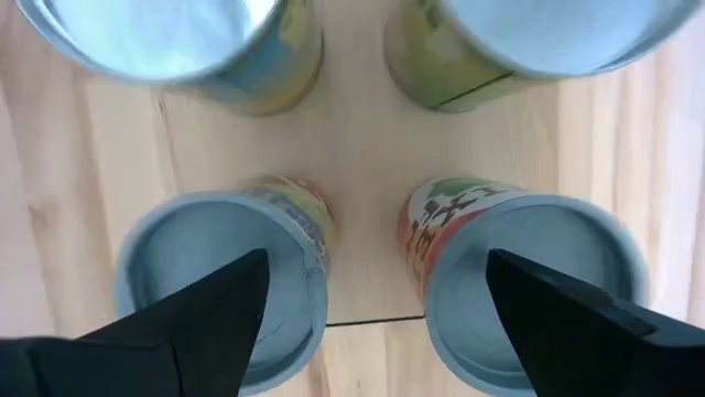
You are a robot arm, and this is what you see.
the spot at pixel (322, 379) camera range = 251 millimetres
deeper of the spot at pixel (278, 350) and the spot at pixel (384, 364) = the spot at pixel (384, 364)
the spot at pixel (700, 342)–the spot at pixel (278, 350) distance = 108 millimetres
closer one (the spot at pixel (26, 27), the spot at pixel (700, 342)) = the spot at pixel (700, 342)
